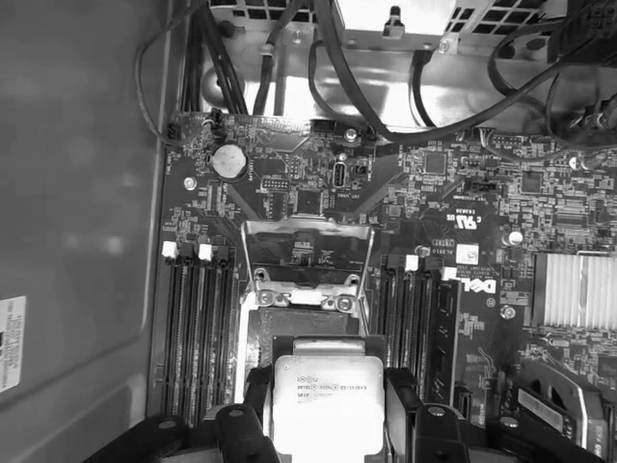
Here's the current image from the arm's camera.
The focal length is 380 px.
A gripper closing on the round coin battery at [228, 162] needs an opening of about 2cm.
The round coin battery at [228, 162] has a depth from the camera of 22cm.
